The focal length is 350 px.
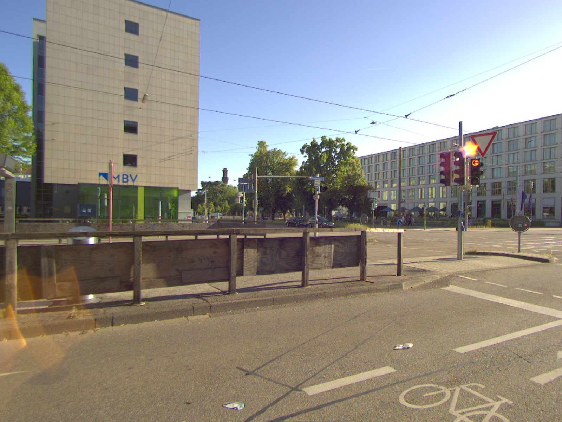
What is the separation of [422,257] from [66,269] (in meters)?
9.81

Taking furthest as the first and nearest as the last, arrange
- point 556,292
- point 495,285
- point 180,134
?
point 180,134 → point 495,285 → point 556,292

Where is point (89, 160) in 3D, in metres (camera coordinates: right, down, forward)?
(-18.69, -4.72, 35.27)

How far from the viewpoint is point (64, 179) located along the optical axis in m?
34.4

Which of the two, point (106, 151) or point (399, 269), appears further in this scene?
point (106, 151)

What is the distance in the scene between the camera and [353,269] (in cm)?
833

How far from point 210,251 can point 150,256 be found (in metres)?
0.90

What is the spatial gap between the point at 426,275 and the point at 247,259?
4.30 m

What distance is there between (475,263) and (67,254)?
32.9ft

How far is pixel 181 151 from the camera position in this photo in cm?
3916

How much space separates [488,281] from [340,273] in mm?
3290

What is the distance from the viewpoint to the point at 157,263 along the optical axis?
17.5 ft

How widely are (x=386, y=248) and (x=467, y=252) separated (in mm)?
3189

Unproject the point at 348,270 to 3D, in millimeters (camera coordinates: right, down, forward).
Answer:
(1645, 1382, 8301)

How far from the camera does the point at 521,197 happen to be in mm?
70486

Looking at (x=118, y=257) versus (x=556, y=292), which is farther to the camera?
(x=556, y=292)

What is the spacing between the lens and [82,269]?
4.92 m

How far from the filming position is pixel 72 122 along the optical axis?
1365 inches

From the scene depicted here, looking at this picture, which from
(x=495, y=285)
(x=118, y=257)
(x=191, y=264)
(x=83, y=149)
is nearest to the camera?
(x=118, y=257)

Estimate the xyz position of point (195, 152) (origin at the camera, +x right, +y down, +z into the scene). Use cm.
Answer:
(-957, -637, 3994)

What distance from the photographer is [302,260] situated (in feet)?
21.0

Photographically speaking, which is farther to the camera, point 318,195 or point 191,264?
point 318,195

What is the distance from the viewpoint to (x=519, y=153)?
7626 centimetres
